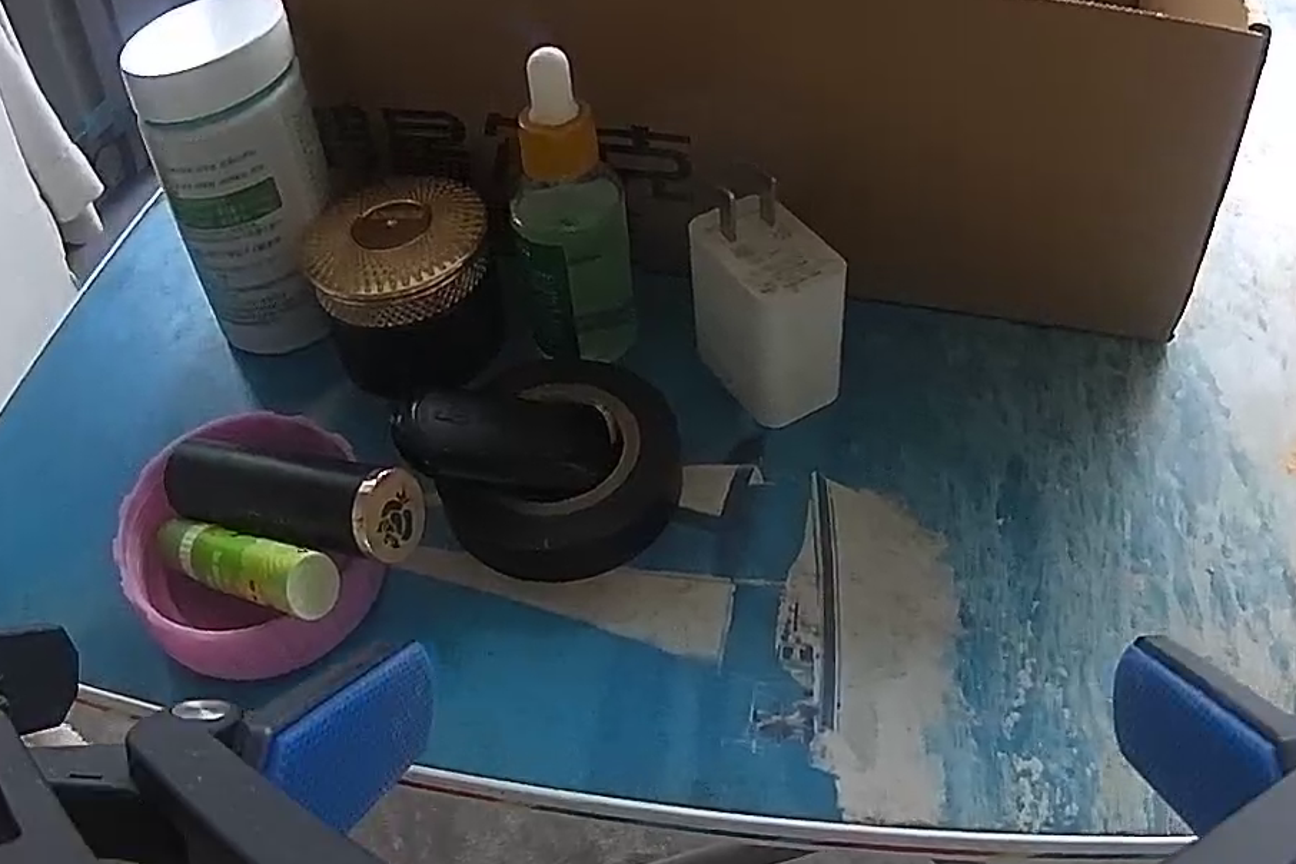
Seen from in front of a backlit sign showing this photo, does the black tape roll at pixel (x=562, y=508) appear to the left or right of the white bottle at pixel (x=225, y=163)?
Right.
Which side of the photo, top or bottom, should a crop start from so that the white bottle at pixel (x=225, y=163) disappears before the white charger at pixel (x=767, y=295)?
Top.
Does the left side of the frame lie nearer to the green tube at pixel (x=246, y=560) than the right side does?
Yes.
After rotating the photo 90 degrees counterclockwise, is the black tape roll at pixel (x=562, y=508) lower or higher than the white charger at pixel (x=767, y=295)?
Lower.
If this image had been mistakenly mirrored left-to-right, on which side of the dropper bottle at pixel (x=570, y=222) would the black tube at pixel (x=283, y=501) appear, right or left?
Right.
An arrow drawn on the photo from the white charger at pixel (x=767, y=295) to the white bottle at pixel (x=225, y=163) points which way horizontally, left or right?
Left.
